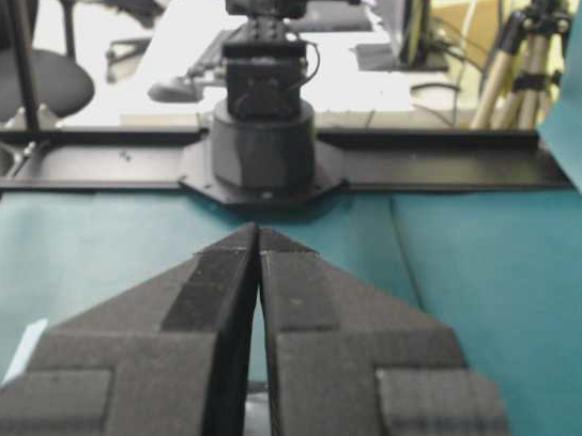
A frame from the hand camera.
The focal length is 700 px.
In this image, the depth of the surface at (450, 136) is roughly 91.3 cm.
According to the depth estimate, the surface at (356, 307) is 10.0 cm from the camera.
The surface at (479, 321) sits 60.2 cm from the camera.
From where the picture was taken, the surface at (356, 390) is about 7.8 cm away.
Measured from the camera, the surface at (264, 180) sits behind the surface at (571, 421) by 24.3 cm.
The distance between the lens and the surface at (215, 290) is 10.9 cm.
